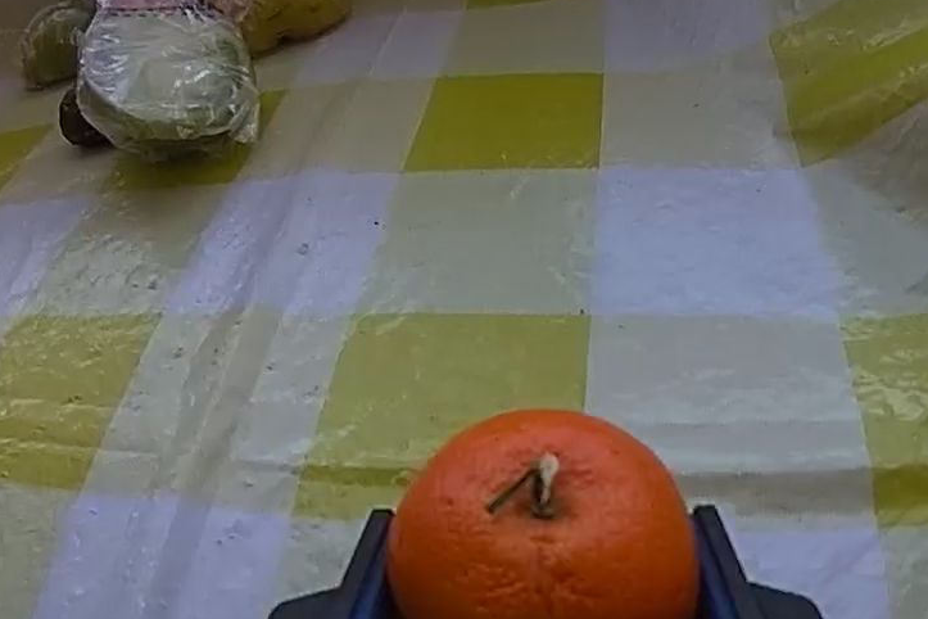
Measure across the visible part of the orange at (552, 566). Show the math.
Physical size ≈ 4.0 cm
Opposite edges: (388, 566), (697, 566)
Apparent size = 697 - 388 = 309 px
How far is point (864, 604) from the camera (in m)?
0.129
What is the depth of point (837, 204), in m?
0.198
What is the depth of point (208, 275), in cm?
20.2
